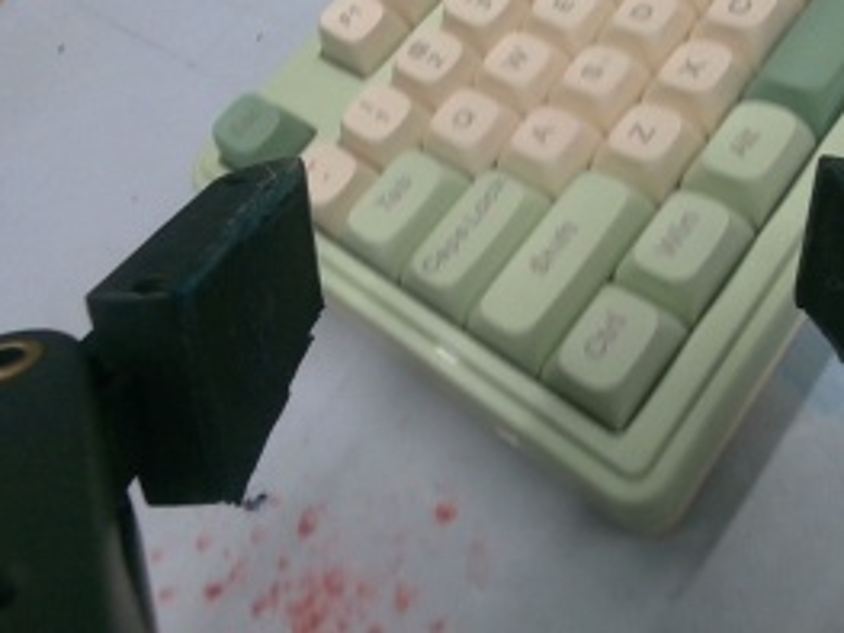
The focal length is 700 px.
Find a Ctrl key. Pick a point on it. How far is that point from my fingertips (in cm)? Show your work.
Where the fingertips would meet: pixel (554, 217), depth ≈ 10.8 cm
Ctrl key: pixel (624, 338), depth ≈ 12.1 cm
Ahead = object depth - fingertip depth = 12.1 - 10.8 = 1.3 cm
Right of the fingertips ≈ 1.3 cm
Down from the fingertips ≈ 2.0 cm
Straight-line distance = √(ahead² + right² + down²) = √(1.3² + 1.3² + 2.0²) = 2.7 cm
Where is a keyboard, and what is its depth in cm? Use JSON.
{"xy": [630, 30], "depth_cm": 15.4}
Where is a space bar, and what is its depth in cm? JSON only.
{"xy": [813, 72], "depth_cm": 13.7}
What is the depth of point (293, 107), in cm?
17.8
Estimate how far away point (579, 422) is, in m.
0.123
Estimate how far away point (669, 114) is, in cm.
14.0
